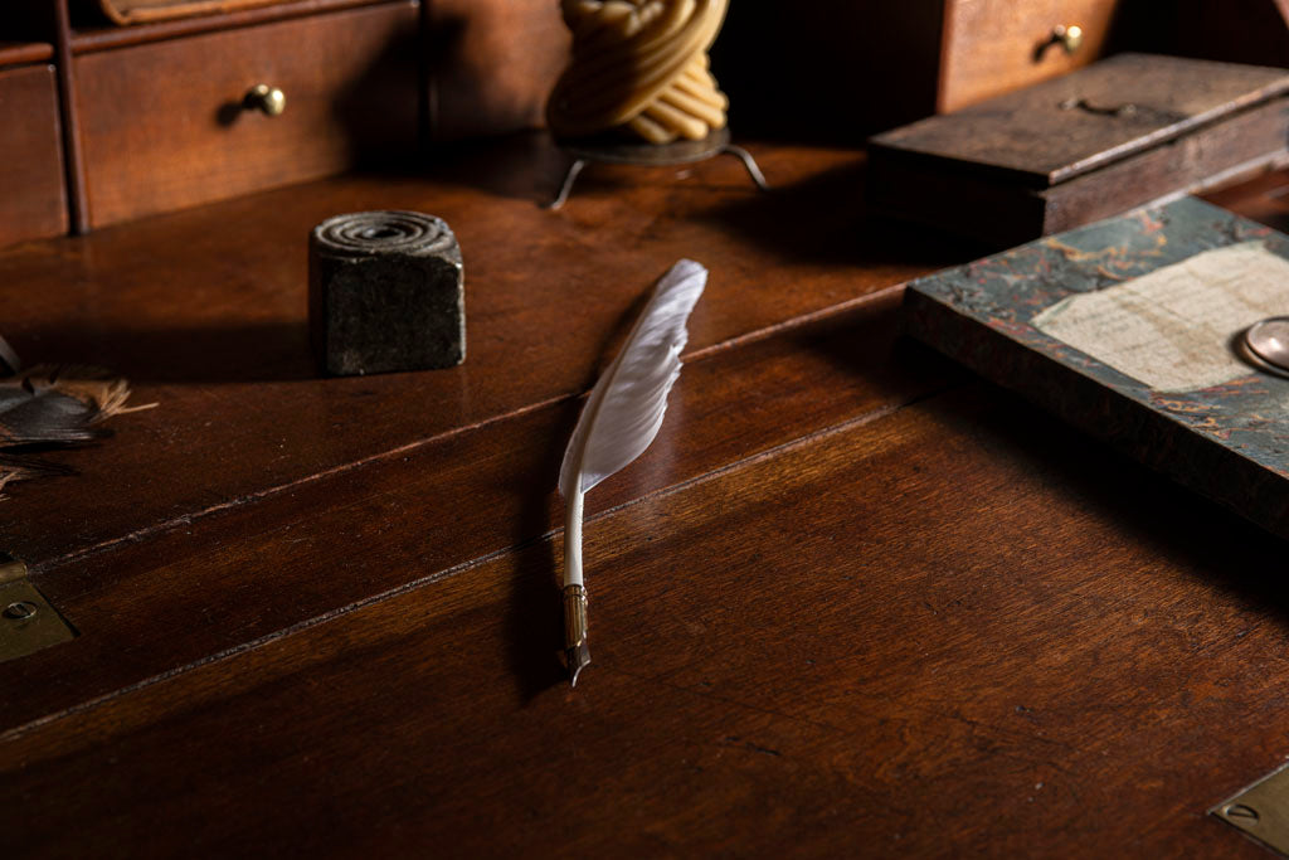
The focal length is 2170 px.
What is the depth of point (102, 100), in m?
0.889
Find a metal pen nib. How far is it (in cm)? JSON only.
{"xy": [575, 632], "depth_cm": 63.3}
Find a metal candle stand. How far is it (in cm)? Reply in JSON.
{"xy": [650, 158], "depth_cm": 95.3}
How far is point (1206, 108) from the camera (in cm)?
95.4
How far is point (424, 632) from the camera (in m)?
0.644
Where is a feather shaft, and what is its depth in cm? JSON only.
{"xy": [622, 422], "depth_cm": 73.1}
